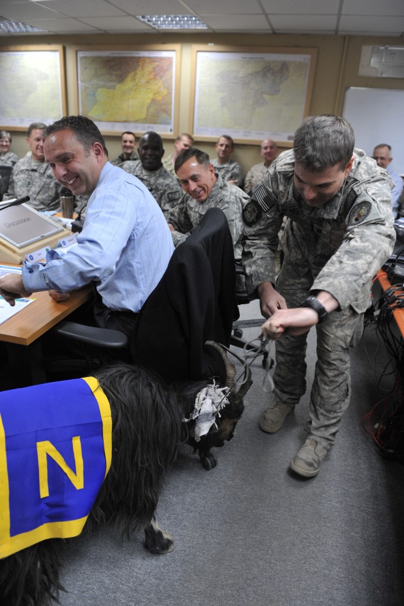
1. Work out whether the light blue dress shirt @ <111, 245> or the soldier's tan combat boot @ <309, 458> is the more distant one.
That would be the soldier's tan combat boot.
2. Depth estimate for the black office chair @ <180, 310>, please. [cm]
The depth is 185.1 cm.
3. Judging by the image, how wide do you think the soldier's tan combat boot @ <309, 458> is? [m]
About 0.117 m across.
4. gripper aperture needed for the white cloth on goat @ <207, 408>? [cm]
10.4 cm
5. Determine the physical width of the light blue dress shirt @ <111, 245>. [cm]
Close to 48.4 cm.
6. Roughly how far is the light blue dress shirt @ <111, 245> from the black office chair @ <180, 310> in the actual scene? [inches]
My estimate is 13.6 in.
